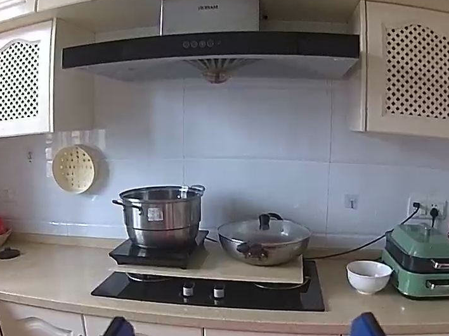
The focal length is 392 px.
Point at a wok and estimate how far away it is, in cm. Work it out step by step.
Position in the image: (262, 238)
Opposite edges: (218, 240), (308, 240)
Apparent span = 308 - 218 = 90 px
Real span: about 30.4 cm
Distance from the camera = focal length * real span / apparent span = 392 * 30.4 / 90 = 132.4 cm
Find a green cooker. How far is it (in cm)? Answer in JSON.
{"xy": [424, 260], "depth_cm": 114.8}
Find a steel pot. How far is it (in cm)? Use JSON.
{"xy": [161, 219], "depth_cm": 127.9}
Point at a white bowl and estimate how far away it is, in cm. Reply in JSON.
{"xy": [369, 276], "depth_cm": 131.6}
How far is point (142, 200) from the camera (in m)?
1.249
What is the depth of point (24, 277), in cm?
134.9
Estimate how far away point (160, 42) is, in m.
1.019
